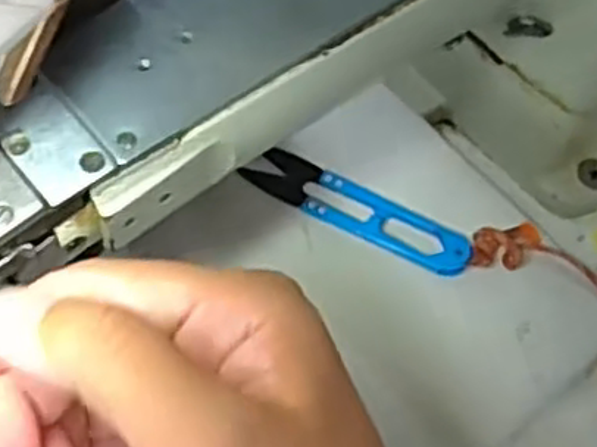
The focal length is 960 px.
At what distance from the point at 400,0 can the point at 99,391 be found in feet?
0.497

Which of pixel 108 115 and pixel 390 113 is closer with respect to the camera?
pixel 108 115

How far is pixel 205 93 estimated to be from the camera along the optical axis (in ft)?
0.866

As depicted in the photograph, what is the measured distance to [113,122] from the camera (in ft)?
0.843

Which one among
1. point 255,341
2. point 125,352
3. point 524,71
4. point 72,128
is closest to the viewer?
point 125,352

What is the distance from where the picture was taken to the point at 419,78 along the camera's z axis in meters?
0.439

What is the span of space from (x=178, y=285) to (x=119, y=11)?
90mm

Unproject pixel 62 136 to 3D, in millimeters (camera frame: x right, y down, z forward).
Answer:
(-64, -24, 253)

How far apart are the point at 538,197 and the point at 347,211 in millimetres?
91

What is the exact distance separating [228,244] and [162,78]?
0.136 meters

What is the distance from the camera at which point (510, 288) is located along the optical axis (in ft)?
1.268

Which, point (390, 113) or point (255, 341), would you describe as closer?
point (255, 341)

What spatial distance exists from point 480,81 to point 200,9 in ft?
0.622

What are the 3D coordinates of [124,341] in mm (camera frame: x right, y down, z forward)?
(-37, 25, 203)

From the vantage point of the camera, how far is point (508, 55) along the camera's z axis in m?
0.389

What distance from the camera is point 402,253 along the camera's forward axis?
1.283ft

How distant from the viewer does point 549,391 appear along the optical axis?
1.253 ft

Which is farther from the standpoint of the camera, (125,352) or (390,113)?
(390,113)

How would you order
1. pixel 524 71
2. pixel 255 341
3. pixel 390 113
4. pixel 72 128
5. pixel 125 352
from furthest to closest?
pixel 390 113 → pixel 524 71 → pixel 72 128 → pixel 255 341 → pixel 125 352

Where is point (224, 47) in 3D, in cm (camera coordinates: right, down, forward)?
(-2.1, -5.0, 27.0)

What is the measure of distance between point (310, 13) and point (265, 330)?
0.328 ft

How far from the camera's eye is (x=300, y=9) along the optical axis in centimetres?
27.8

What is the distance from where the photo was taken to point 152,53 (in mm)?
268
